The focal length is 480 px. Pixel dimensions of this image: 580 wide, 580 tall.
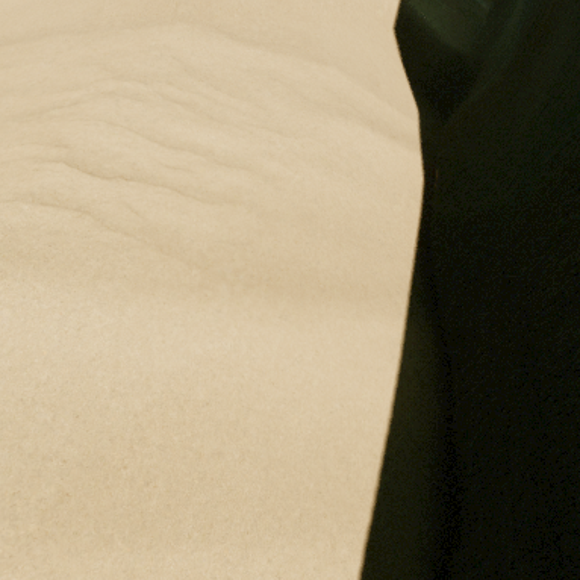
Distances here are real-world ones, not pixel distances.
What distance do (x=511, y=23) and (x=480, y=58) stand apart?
1.34ft

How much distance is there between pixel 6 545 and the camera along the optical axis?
169 centimetres

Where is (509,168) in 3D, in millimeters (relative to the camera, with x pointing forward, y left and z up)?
(2444, -1194, 659)

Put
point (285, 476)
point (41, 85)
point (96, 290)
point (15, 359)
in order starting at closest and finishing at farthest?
point (15, 359) < point (96, 290) < point (285, 476) < point (41, 85)

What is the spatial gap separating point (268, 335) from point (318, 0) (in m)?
2.70

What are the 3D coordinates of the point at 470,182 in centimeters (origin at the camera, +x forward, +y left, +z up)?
(273, -108, 65)

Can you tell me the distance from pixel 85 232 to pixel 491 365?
1943 millimetres

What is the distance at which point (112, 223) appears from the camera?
86.4 inches

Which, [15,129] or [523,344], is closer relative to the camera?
[523,344]

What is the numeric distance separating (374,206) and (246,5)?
1.73m

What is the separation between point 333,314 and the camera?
8.27 ft

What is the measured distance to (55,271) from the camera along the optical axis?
2.04 m

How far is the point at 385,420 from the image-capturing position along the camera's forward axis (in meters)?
2.50

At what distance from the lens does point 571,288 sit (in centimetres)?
172

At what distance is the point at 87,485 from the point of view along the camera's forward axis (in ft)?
6.01

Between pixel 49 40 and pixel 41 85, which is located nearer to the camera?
pixel 41 85

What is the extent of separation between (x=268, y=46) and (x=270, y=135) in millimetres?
863

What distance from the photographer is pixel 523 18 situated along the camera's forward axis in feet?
9.25

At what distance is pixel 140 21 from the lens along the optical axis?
120 inches

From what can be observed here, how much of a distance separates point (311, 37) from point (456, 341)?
2362 mm

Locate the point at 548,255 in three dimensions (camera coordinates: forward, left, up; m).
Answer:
(1.88, -1.07, 0.15)

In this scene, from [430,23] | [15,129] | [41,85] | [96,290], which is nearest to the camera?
[96,290]
